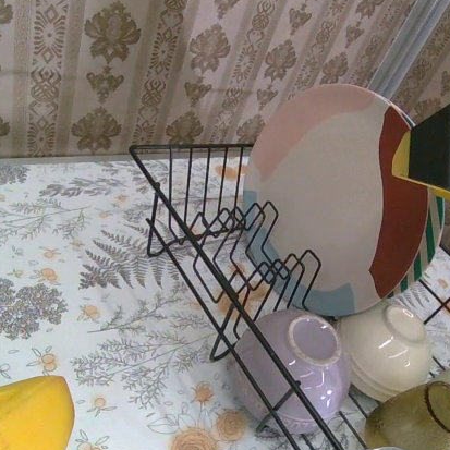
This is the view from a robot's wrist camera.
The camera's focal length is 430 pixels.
Measuring x from the photo's centre, increasing to the right, is the lavender bowl at (305,342)'s horizontal error positive or negative?
=> positive
Is the plate at (319,160) farther from the right or left edge of the photo?
=> left
Is the lavender bowl at (305,342) closer to the left or right edge of the photo?
=> right
After a horizontal flip (left swapped with right), which half of the image would the plate at (319,160) be in, left or right?
=> left
